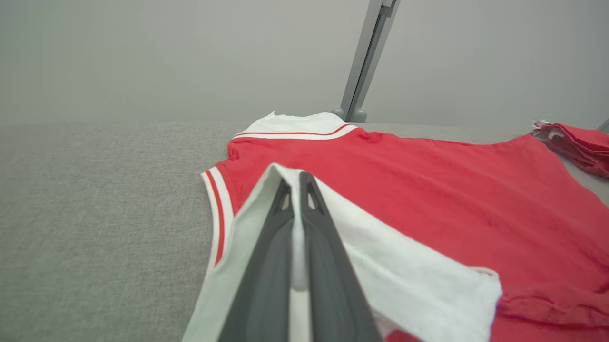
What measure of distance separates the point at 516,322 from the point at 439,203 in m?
0.100

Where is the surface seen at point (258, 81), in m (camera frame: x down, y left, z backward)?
(-0.199, 0.110, -0.561)

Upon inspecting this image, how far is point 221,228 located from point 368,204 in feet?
0.403

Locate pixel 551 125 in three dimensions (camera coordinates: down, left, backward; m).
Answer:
(-0.064, -0.409, -0.364)

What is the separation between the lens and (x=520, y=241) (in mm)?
198

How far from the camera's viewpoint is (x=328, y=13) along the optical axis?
1.597ft

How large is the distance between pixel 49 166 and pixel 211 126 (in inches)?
6.34

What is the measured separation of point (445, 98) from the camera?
26.78 inches

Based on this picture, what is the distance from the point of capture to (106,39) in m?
0.451

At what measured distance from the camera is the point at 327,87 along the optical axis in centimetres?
60.1

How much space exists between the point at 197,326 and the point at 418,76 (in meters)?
0.697

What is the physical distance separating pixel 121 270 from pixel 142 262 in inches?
0.50

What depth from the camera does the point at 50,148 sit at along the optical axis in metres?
0.233

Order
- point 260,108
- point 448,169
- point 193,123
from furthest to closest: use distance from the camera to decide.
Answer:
1. point 260,108
2. point 193,123
3. point 448,169

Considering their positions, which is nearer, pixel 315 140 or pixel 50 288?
pixel 50 288

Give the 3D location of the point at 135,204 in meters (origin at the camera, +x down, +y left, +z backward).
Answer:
(0.033, 0.137, -0.186)

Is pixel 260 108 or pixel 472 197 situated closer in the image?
pixel 472 197

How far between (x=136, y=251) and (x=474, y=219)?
10.94 inches

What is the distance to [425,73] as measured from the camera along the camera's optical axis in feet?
2.026

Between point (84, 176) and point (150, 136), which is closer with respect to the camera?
point (84, 176)

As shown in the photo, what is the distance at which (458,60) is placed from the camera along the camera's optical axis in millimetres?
603

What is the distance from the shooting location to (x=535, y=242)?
0.198 m

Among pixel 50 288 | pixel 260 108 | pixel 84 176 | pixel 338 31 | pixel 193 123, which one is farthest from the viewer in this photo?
pixel 260 108
